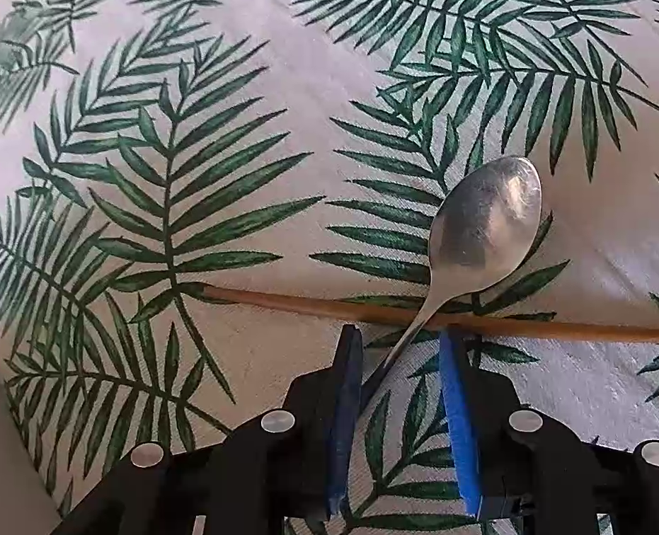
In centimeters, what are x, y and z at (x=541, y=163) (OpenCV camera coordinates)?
(7.4, -3.6, 13.7)

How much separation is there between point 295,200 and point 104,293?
0.083 metres

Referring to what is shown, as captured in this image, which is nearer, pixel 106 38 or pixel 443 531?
pixel 443 531

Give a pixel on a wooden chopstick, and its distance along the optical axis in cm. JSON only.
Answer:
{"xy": [331, 308], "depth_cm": 13.6}

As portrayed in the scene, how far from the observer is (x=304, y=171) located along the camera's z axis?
0.150m

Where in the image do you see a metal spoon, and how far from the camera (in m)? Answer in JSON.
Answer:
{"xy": [485, 231], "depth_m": 0.121}

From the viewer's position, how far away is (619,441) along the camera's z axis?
109 mm

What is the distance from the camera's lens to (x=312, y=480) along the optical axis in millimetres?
73

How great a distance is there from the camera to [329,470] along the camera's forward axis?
75mm

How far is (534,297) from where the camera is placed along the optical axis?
12.6cm

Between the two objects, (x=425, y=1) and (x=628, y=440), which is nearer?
(x=628, y=440)

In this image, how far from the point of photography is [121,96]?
0.178 m

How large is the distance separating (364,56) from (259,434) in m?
0.145

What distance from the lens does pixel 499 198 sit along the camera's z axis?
121 mm

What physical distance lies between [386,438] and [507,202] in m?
0.080

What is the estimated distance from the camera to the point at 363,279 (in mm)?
137

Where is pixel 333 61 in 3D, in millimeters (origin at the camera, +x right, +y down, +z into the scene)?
(0, -82, 162)

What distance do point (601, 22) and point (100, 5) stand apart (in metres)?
0.283

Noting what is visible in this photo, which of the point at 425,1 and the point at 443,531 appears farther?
the point at 425,1
